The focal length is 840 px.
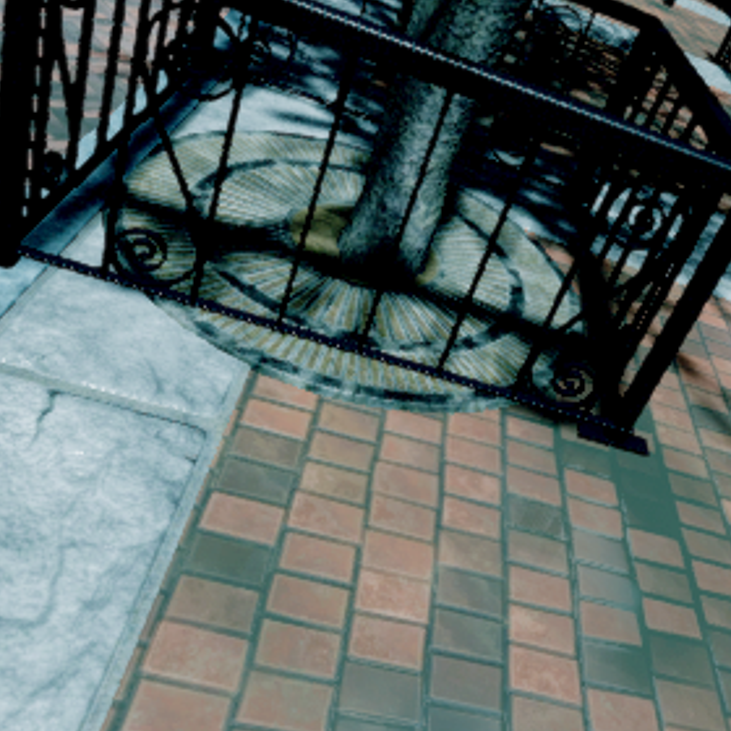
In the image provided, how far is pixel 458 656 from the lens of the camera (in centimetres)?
202

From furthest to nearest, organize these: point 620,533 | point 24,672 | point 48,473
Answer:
point 620,533 → point 48,473 → point 24,672

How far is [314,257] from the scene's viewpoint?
3.16 m

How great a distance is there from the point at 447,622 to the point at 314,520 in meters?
0.42

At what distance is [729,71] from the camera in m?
8.65

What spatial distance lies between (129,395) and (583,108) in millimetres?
1427

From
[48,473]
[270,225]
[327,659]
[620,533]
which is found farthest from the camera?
[270,225]

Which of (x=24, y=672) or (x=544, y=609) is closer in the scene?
(x=24, y=672)

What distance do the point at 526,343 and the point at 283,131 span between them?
5.43 feet

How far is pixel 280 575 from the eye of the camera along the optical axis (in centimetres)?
207

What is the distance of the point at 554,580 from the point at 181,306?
140cm

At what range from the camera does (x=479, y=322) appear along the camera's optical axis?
3125 millimetres

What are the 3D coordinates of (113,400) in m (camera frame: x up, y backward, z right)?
(-0.08, -2.35, -0.63)

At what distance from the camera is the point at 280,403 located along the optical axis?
8.36 ft

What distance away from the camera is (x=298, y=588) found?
6.74ft

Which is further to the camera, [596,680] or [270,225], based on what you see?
[270,225]

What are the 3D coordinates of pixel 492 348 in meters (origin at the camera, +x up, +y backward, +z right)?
(0.07, -3.01, 0.48)

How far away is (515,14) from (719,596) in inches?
73.6

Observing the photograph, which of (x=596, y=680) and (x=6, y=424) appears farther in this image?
(x=6, y=424)

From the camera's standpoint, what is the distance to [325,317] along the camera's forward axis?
9.46 ft

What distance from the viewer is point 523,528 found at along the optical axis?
2393 mm

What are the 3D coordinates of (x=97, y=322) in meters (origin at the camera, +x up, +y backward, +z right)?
(0.13, -2.58, -0.73)

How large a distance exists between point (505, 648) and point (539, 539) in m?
0.39
